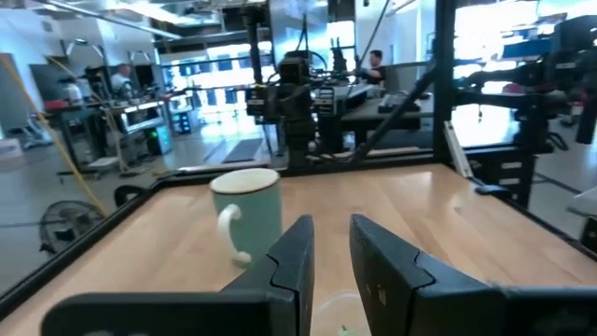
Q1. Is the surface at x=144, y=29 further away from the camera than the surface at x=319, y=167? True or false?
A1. True.

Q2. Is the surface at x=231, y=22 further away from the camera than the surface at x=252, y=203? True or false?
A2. True.

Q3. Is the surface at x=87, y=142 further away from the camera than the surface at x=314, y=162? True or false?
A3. True.

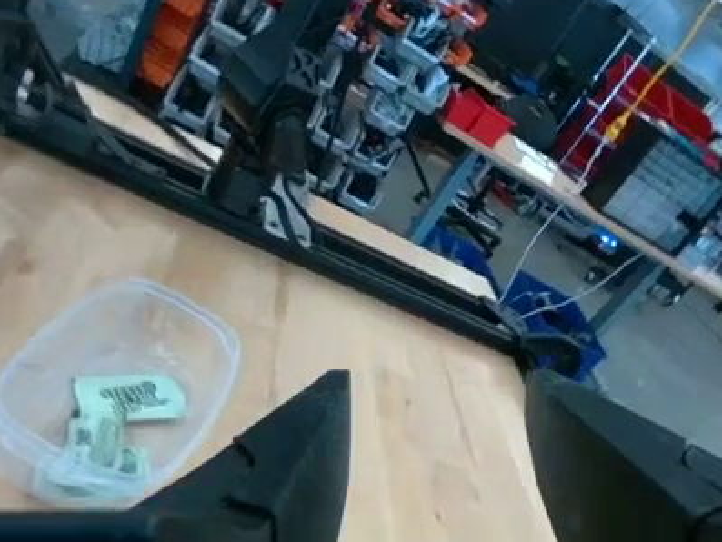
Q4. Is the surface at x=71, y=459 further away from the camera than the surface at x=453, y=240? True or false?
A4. False.

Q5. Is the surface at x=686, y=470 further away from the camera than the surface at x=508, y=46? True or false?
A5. False.

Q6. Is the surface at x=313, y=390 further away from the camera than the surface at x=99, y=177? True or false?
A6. False.

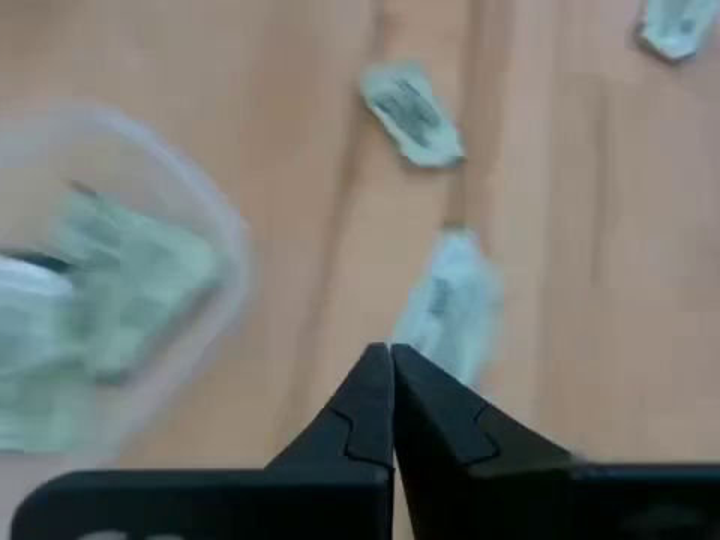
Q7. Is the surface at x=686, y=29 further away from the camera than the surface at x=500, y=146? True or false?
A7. True.

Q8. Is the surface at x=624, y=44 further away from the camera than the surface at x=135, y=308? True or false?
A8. True.

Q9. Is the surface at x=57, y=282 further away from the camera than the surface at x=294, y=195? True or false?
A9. False.

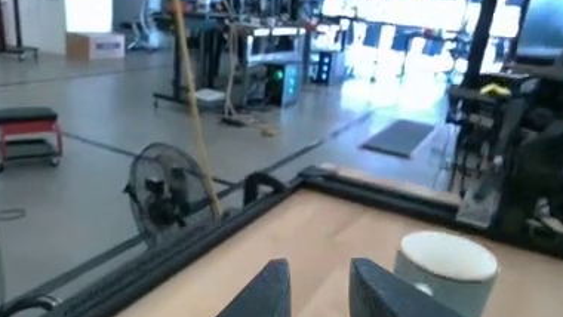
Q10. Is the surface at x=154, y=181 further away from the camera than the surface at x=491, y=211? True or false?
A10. True.

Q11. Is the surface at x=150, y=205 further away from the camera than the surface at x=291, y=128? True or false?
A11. False.

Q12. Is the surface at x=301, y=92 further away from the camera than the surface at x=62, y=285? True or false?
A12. True.

